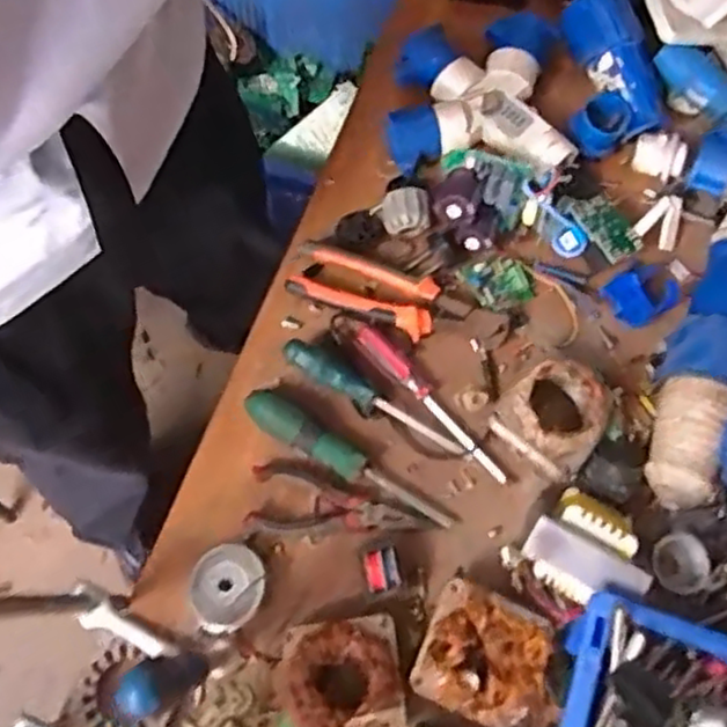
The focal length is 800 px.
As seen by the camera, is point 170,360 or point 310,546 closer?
point 310,546

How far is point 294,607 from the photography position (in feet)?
2.12

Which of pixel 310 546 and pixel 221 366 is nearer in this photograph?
pixel 310 546

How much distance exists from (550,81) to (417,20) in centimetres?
15.1

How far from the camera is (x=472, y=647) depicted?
23.30 inches

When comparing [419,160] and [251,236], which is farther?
[251,236]

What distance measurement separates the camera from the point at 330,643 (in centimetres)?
59.9

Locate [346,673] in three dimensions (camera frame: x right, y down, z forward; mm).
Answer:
(-12, 224, 611)

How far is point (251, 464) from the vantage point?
0.68m

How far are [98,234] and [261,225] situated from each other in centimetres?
32.9

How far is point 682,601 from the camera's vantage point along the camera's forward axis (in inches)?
25.31

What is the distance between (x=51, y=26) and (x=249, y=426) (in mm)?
370

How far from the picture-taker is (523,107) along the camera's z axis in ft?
2.39

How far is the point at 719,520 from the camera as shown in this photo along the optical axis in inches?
25.61

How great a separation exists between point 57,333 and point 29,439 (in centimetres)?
11.6

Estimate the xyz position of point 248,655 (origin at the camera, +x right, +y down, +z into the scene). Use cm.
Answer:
(-8.8, 22.0, 63.4)

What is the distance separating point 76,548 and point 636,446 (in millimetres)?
964

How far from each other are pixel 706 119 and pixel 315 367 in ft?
1.47

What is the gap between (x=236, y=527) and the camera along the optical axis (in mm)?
667

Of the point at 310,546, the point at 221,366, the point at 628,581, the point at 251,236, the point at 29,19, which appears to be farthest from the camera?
the point at 221,366

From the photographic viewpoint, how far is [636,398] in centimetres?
68.6

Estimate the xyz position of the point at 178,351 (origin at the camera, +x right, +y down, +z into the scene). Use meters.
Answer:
(-0.323, -0.023, 1.406)

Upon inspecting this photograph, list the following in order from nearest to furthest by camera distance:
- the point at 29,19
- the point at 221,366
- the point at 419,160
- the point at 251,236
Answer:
the point at 29,19, the point at 419,160, the point at 251,236, the point at 221,366
